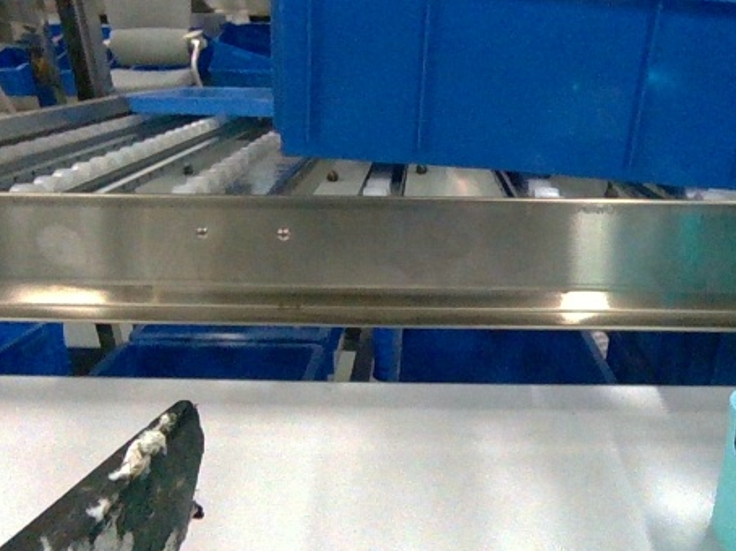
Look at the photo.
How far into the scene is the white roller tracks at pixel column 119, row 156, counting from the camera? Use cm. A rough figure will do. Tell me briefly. Somewhere near 82 cm.
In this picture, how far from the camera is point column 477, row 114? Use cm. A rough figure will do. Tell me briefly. Somewhere near 57 cm.
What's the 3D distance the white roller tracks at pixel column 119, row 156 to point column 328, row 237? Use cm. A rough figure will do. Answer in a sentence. My estimate is 47 cm.
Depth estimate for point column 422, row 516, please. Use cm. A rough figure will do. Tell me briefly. 43 cm, roughly.
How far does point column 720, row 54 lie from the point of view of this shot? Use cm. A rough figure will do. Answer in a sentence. I'd say 53 cm.
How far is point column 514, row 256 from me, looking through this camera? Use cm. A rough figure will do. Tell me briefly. Somewhere near 46 cm.
